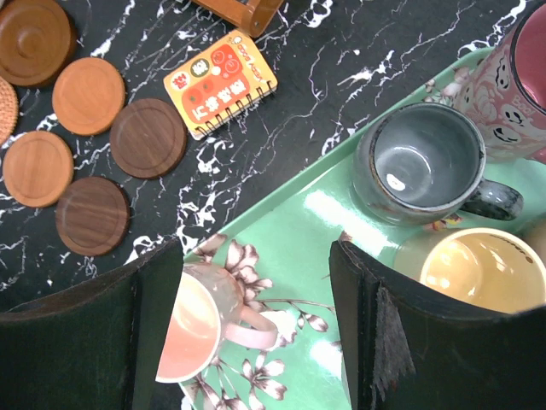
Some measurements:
Input: If a robot told to pick up whichever of the yellow mug at (486, 268) or the pink mug at (203, 285) is on the left grabbed the wrong one, which did it grab? Answer in JSON.
Output: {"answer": "the yellow mug"}
Input: A lid slides in horizontally and hides the pink mug at (203, 285) only after hiding the grey mug at (420, 158). From which side of the image does it enter: left or right? Answer in JSON.
Output: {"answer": "right"}
Input: If this photo were printed on thin paper and held up to a light, would the yellow mug at (486, 268) look to the right or left of the small orange patterned card at (228, 77) when seen from the back? Answer in JSON.
Output: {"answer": "left"}
Input: If one sentence says the grey mug at (420, 158) is not left of centre and another says the grey mug at (420, 158) is not right of centre, which sentence is correct, the second or the first? Answer in JSON.
Output: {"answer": "the first"}
